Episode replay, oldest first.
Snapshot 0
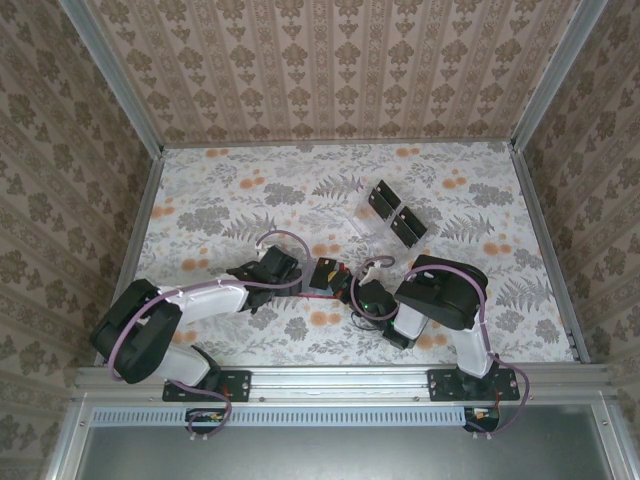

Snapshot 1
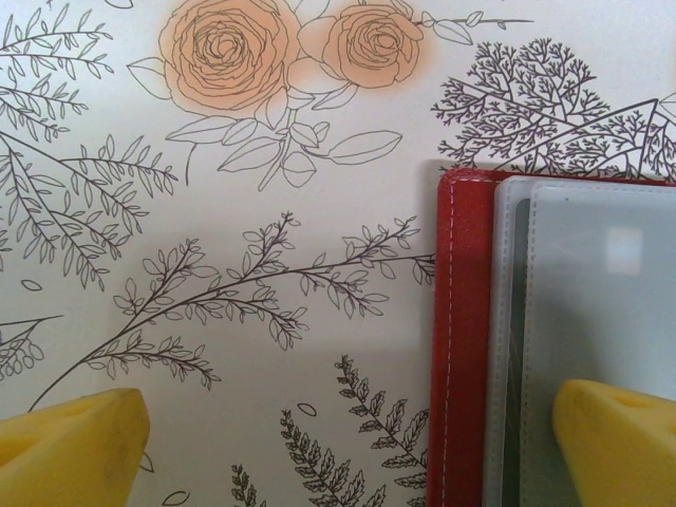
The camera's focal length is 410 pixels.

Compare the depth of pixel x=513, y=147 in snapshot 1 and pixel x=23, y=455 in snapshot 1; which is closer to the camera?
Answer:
pixel x=23, y=455 in snapshot 1
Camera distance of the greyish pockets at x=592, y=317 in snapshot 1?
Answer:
approximately 0.101m
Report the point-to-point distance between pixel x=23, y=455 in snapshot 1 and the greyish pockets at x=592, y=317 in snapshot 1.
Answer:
approximately 0.118m
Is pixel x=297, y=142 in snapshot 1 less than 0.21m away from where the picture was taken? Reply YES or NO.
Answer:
YES
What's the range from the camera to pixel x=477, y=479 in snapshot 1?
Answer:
approximately 0.099m
